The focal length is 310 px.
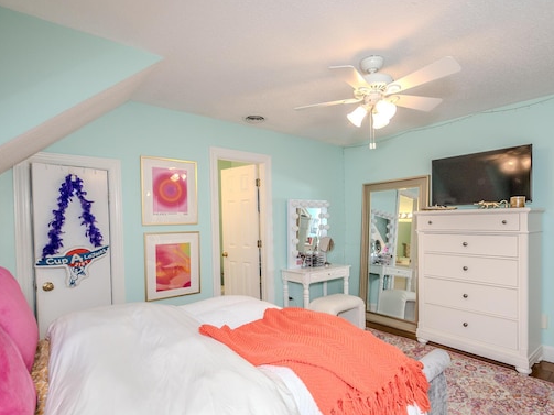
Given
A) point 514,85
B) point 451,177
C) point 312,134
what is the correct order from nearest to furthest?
point 514,85
point 451,177
point 312,134

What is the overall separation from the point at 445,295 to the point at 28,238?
364 cm

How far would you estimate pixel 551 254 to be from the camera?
2703mm

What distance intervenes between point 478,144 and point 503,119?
307mm

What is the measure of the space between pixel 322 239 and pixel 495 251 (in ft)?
6.20

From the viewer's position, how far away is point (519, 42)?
1881 millimetres

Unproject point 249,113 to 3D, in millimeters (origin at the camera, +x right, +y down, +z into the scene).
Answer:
(-266, -931, 3179)

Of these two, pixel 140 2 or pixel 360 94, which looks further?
pixel 360 94

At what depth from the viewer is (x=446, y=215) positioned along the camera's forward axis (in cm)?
300

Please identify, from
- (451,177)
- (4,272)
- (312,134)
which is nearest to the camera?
(4,272)

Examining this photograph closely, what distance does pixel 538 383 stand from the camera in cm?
228

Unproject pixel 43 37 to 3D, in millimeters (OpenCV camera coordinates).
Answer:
(-1196, -868, 1706)

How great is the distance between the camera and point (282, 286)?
381cm

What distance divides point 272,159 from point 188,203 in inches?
47.0

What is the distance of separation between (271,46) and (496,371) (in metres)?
3.08

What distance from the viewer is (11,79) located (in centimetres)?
159

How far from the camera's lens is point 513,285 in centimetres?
254

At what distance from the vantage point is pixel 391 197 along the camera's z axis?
3941 millimetres

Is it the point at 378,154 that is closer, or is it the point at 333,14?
the point at 333,14

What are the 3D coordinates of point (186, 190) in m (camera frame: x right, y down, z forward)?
(-0.88, -0.16, 3.13)

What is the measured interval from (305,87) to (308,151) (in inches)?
65.4

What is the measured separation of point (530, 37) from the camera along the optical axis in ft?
6.02

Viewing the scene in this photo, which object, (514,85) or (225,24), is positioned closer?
(225,24)
